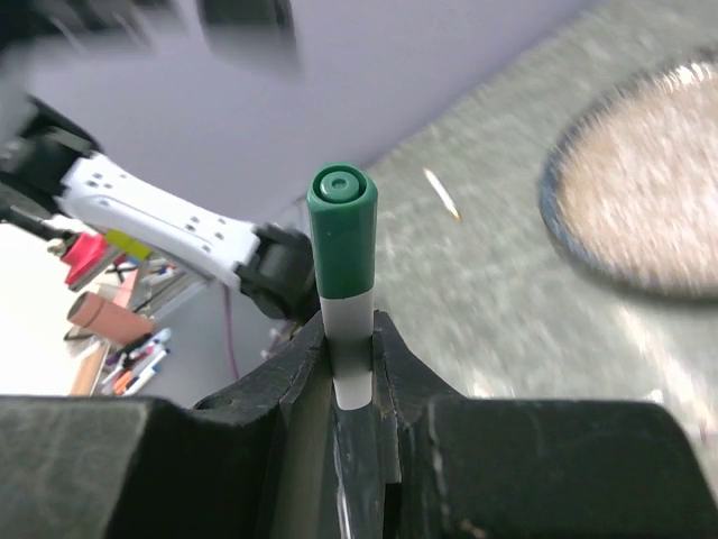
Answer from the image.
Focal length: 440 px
[request] Looking at this photo, what's the depth of pixel (x=693, y=316)? Tell me briefly.
[reply] The camera is 0.332 m from pixel (x=693, y=316).
[request] Camera distance of pixel (x=686, y=229)? Tell me briefly.
[reply] Looks like 0.362 m.
[request] Find the distance between pixel (x=350, y=100) and the camera. Tell me briefly.
[reply] Maybe 0.679 m.
[request] Compute the depth of pixel (x=398, y=103) in camera coordinates. Tell me briefly.
[reply] Estimated at 0.694 m.
[request] Is pixel (x=512, y=499) less than 0.01 m away from where the picture was taken?
[reply] no
[request] Not the pixel distance, the real one: how far is pixel (x=114, y=311) from pixel (x=167, y=53)? Tell me briefly.
[reply] About 0.466 m.
[request] Can you tell how far pixel (x=114, y=311) is from the camera? Tell me briefly.
[reply] Approximately 0.798 m.
